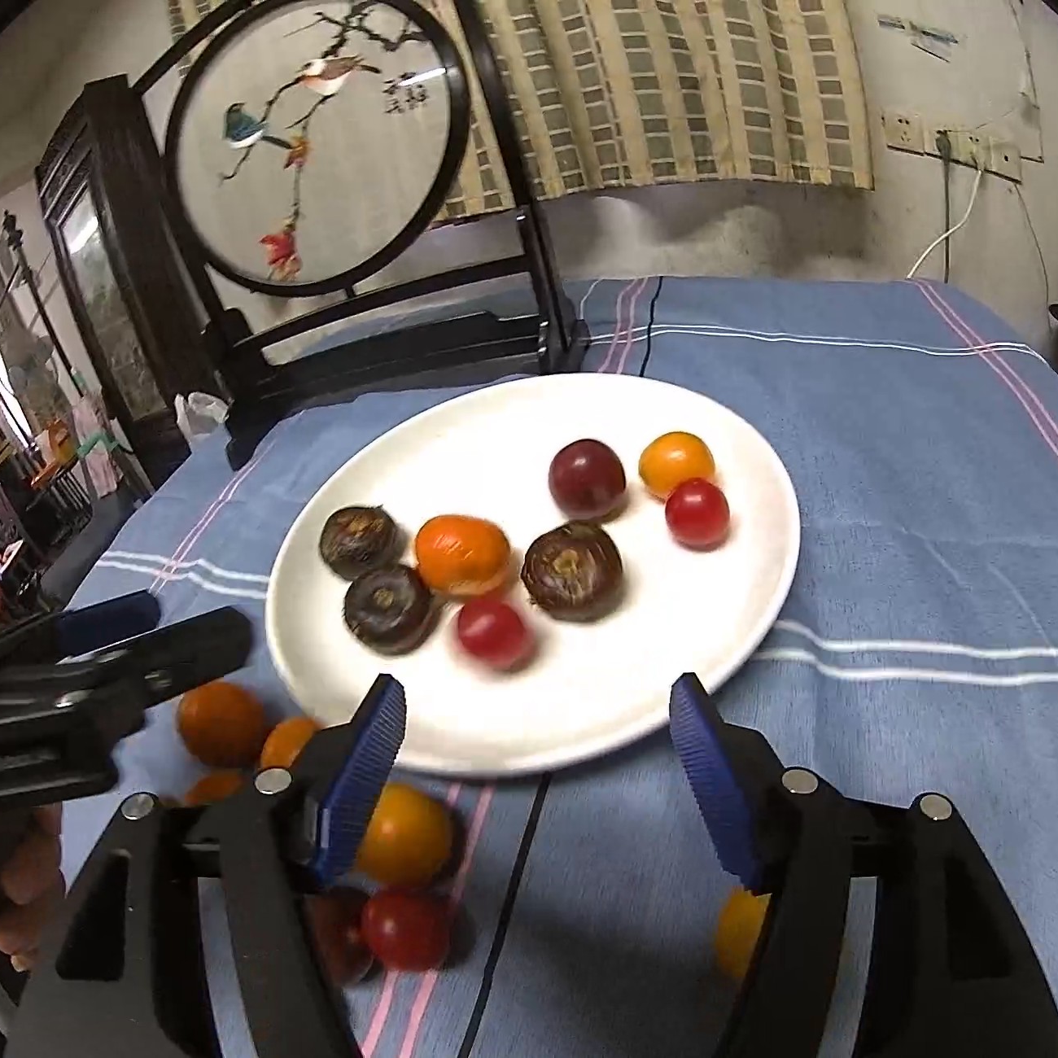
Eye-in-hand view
* **white plate position in the image:** (749, 603)
* **red tomato in view:** yes
* **brown fruit (x, y):** (574, 572)
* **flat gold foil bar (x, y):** no flat gold foil bar in this image
